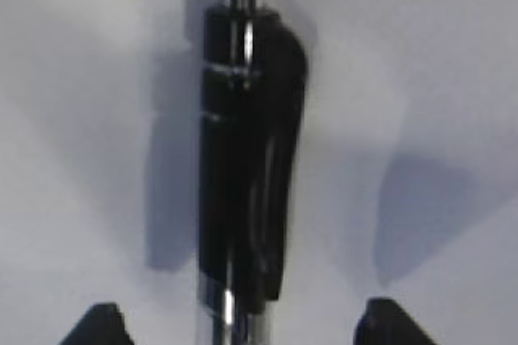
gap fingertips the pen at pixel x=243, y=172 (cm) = 2.3
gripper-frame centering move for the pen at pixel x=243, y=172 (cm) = right: 0.2, up: 2.1
